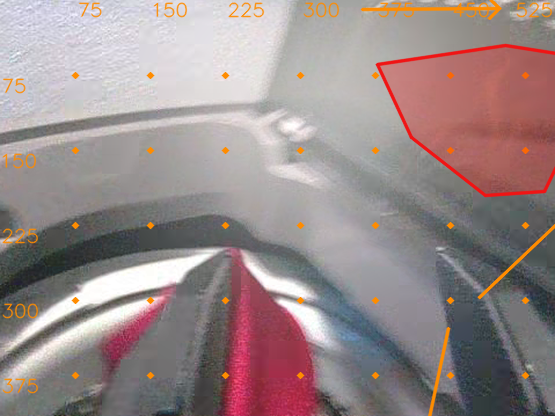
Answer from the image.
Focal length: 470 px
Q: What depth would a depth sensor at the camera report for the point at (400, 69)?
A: 31 centimetres.
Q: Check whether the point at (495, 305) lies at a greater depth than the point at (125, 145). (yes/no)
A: No.
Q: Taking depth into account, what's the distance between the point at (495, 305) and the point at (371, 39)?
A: 28 centimetres.
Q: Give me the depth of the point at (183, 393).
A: 7 centimetres.
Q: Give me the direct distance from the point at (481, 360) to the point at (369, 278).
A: 24 centimetres.
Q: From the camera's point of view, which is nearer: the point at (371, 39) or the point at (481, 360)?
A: The point at (481, 360).
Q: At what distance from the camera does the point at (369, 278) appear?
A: 32 centimetres.
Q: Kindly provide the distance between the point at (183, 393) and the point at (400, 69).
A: 29 centimetres.
